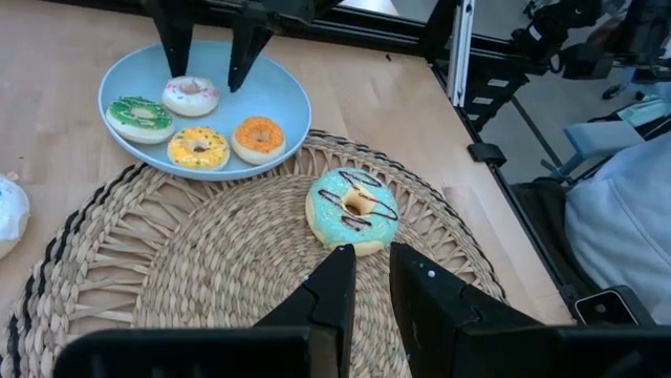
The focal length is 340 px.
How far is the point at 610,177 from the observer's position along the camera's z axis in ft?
2.299

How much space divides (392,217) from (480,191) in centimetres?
16.2

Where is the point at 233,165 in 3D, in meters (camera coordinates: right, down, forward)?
(-0.090, -0.023, 0.290)

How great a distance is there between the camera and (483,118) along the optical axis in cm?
68.1

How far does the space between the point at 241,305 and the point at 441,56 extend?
1.541 feet

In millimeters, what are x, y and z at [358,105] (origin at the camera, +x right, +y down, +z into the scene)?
(24, -106, 414)

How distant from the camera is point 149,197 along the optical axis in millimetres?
261

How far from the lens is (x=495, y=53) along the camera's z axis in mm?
593

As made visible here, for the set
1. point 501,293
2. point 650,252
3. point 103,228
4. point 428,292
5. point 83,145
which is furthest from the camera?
point 650,252

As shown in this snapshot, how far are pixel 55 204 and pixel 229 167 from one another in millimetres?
123

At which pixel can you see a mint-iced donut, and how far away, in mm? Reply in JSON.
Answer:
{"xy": [352, 208], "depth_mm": 303}

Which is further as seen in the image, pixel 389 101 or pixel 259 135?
pixel 389 101

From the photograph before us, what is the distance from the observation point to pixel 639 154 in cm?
67.4

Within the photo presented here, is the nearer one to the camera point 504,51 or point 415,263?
point 415,263

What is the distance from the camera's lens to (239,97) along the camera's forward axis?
1.131 ft

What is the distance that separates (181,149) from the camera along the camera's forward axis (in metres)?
0.271

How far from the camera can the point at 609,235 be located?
0.672 metres

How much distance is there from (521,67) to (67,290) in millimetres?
702
